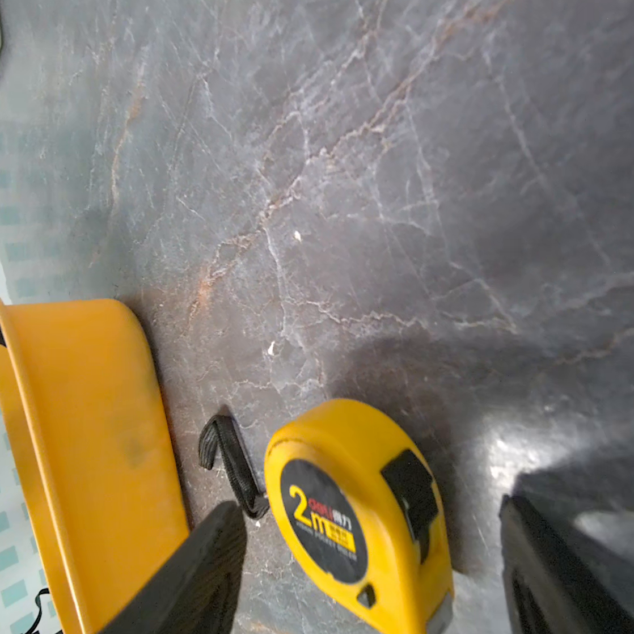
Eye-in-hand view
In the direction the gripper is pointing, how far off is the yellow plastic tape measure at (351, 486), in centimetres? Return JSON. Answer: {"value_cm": 0.5}
